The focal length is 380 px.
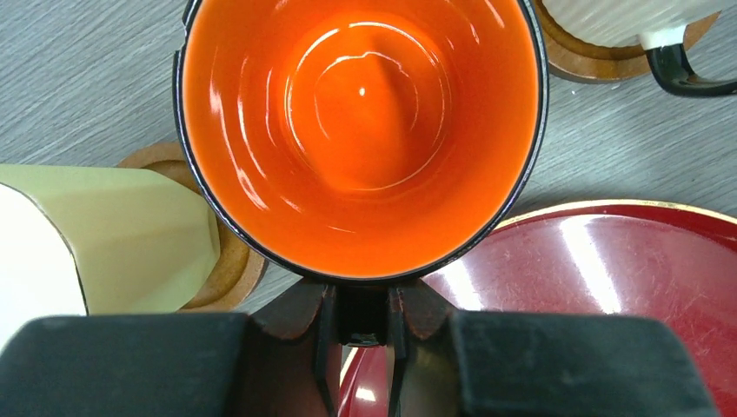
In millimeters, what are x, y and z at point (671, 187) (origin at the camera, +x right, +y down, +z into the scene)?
(167, -13, 204)

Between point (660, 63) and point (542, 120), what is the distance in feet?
0.39

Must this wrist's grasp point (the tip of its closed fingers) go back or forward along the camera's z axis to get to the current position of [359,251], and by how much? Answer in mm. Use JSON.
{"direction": "back", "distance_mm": 45}

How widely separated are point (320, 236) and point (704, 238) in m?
0.22

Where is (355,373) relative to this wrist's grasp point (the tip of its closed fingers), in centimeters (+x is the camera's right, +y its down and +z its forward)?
(-0.6, 8.1, 7.8)

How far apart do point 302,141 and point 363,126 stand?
0.02 metres

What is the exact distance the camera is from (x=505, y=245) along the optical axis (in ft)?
0.70

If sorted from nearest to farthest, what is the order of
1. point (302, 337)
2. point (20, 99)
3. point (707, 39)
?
point (302, 337), point (707, 39), point (20, 99)

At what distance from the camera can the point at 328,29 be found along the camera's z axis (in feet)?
0.40

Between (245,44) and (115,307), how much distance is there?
93 mm

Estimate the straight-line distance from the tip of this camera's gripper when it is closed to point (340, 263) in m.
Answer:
0.05

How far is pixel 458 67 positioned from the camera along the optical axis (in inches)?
4.53

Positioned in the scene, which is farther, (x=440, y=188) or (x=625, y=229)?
(x=625, y=229)

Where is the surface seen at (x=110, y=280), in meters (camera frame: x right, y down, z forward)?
(-0.083, 0.022, 0.120)

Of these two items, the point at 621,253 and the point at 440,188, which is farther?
the point at 621,253

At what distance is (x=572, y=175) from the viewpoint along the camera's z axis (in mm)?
208

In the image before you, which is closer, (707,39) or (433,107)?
(433,107)

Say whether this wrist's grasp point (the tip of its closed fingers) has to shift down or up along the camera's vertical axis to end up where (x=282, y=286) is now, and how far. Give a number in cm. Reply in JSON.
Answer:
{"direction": "down", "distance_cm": 2.9}

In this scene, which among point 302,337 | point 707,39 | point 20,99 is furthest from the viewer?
point 20,99

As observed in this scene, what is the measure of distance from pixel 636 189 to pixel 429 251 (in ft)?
0.57

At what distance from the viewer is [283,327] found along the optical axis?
7.0 cm

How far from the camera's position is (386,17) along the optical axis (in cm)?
11.9

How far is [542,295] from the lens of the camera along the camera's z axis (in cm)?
21.4

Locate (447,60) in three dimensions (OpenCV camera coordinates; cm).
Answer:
(2.5, -4.8, 11.9)

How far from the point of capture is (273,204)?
107 mm

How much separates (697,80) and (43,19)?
341 millimetres

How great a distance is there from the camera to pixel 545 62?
0.09m
